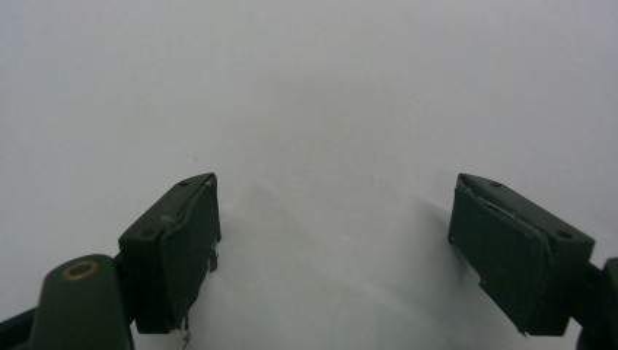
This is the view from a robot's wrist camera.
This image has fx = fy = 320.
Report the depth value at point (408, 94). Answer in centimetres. ~15.1 centimetres
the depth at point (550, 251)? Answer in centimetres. ~6.2 centimetres
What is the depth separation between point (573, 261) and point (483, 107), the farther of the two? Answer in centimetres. ~8.8 centimetres
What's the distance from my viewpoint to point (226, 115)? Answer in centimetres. ~14.4 centimetres
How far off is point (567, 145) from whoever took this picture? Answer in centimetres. ~14.3 centimetres
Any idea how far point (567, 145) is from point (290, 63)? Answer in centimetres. ~13.4 centimetres
